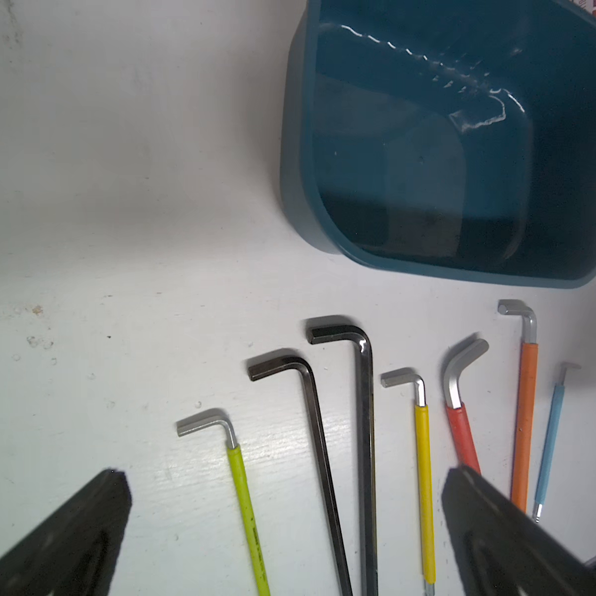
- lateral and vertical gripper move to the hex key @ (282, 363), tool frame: 0.004 m to the left, then 0.046 m down.
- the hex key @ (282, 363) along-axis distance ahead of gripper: 0.110 m.
